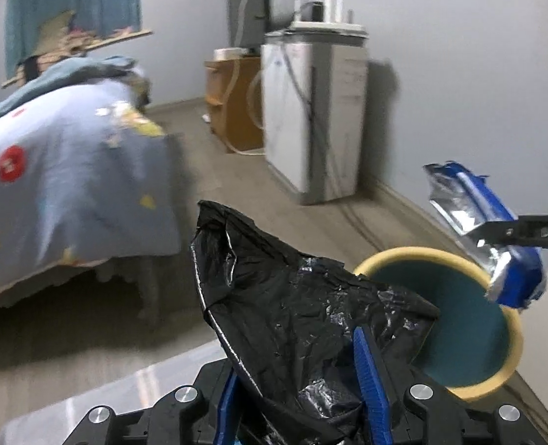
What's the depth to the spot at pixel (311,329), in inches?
Depth: 4.5in.
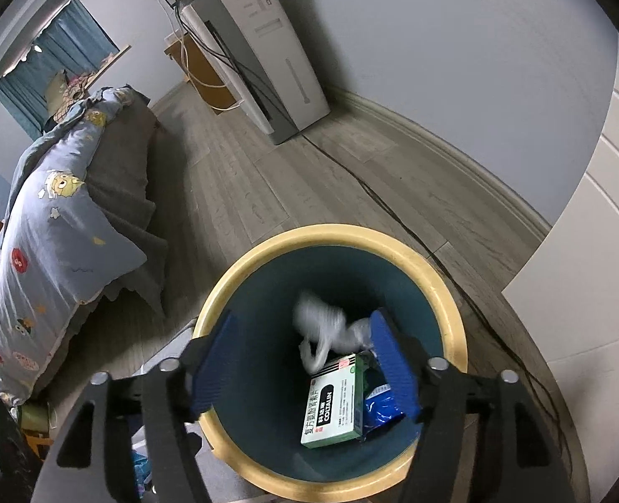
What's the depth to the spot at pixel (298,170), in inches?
Depth: 28.2in.
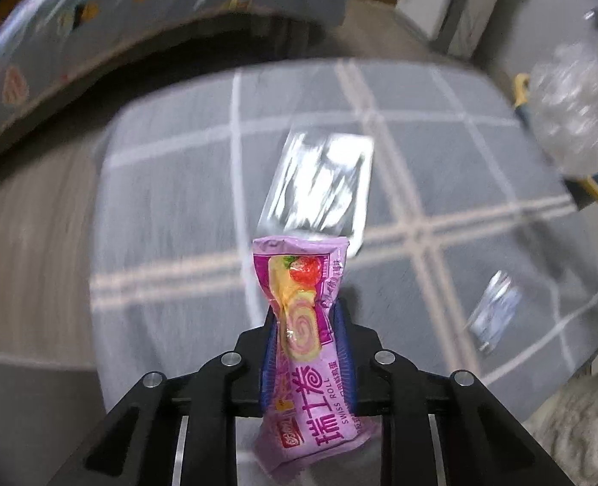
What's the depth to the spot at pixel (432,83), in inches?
Depth: 9.9in.
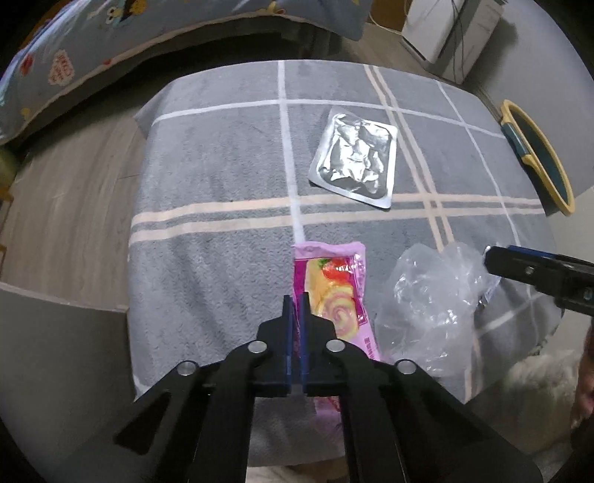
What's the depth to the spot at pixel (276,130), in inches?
Depth: 7.3in.
